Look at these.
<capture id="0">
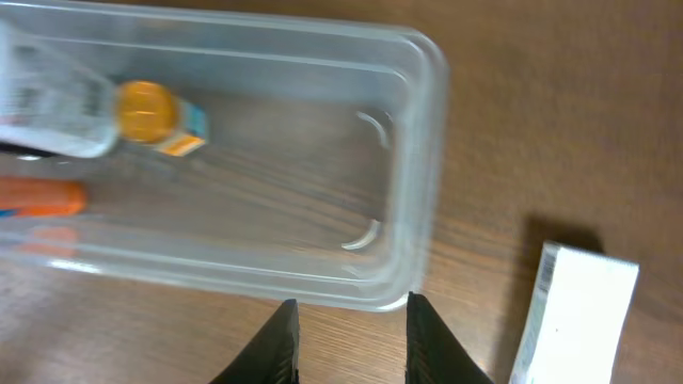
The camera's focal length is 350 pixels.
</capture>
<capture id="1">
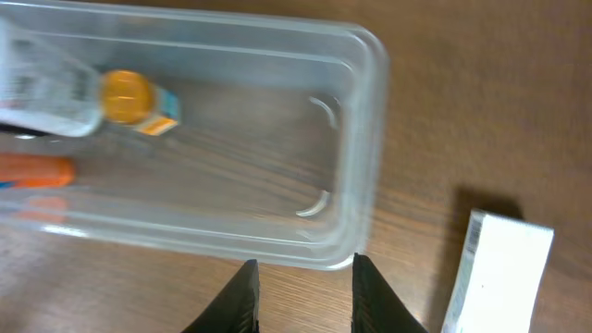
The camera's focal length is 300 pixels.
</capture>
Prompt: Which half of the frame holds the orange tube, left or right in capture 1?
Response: Left

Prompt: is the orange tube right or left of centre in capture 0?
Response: Left

